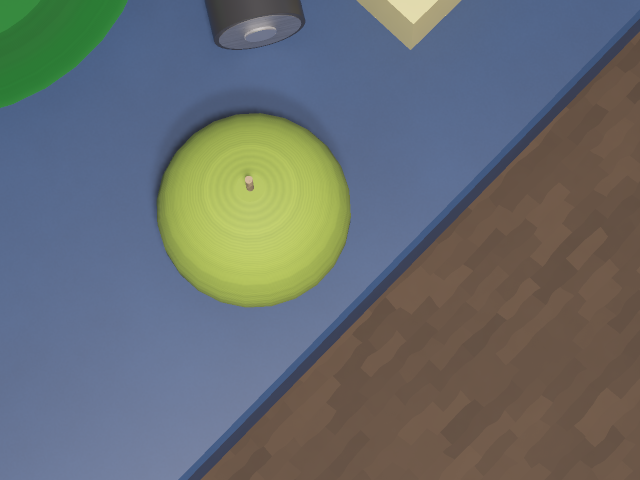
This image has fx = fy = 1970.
I want to know how far pixel (x=16, y=40) is from pixel (x=284, y=34). Give it in mm. Just the number.
=> 95
Which is farther away in this picture, pixel (x=287, y=450) or pixel (x=576, y=33)?
=> pixel (x=287, y=450)
What distance is pixel (x=575, y=461) from the camera at, in mm? Just the number.
=> 1570
How far is pixel (x=37, y=472) from me, looking through this camera, in mm? Just the number.
=> 672
Checking: how far is pixel (x=37, y=472) from pixel (x=576, y=33), in mm? Just the number.
=> 246
